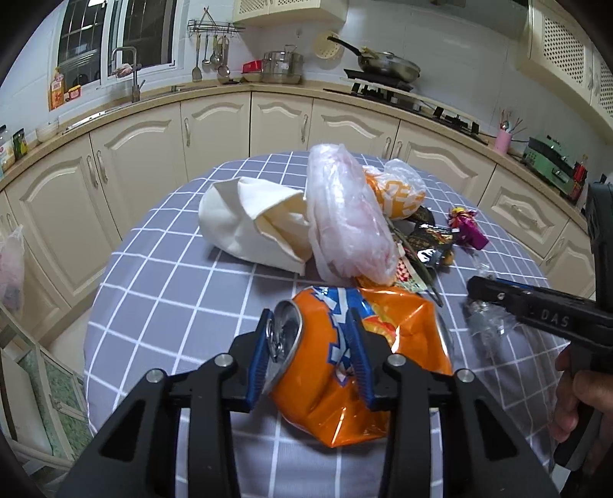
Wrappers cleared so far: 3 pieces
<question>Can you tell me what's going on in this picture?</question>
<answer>A gripper with two dark jaws is at a table covered with wrappers and plastic bags, in a kitchen with cream cabinets and a stove, while a hand holds a black tool at the right.</answer>
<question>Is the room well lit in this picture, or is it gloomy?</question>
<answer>It is well lit, with bright, even indoor light.</answer>
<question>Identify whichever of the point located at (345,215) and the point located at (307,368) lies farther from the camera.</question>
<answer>point located at (345,215)</answer>
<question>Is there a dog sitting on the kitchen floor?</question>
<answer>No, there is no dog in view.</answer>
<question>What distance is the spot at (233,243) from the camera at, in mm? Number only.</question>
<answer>180</answer>
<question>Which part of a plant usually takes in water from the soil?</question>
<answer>The roots</answer>
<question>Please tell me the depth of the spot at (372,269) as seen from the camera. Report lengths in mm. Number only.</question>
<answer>142</answer>
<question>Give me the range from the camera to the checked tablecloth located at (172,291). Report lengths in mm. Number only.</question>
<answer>160</answer>
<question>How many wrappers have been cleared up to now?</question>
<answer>3 pieces have been cleared so far.</answer>
